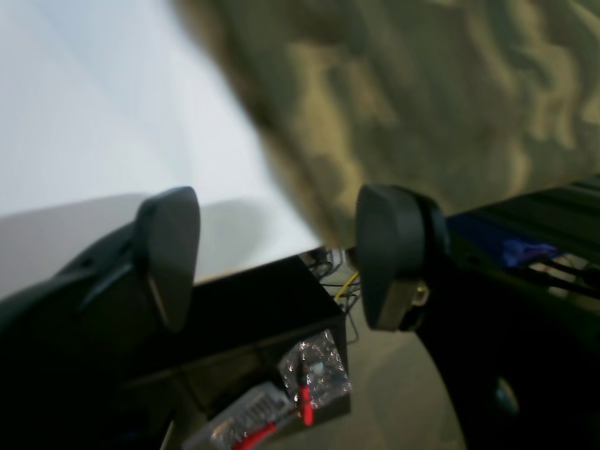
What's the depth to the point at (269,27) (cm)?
11.1
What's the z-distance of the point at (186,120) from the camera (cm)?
11.1
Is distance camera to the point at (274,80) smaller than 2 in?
No.
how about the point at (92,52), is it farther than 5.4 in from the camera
No.
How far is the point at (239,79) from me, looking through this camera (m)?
0.112
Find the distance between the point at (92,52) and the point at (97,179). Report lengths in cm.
3.7
